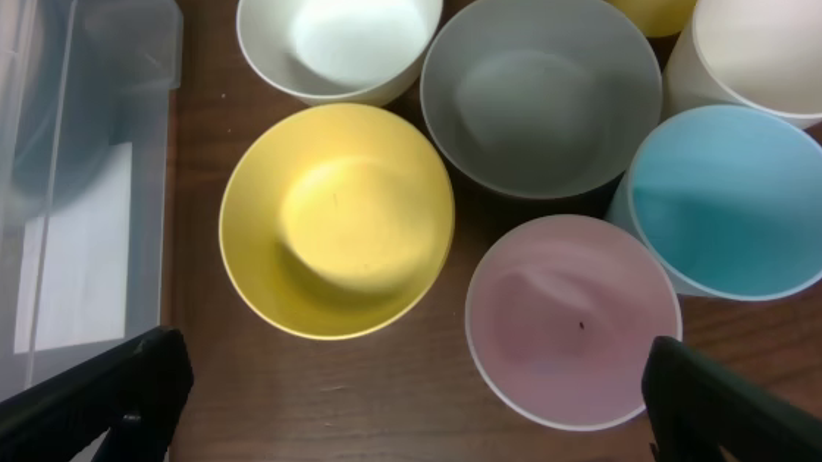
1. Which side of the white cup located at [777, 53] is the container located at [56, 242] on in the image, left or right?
left
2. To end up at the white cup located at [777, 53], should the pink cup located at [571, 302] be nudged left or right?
right
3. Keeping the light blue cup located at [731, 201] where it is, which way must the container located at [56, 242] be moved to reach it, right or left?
right
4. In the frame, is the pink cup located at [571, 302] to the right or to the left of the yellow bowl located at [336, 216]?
right
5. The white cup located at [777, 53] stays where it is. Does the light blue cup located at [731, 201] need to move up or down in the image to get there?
up
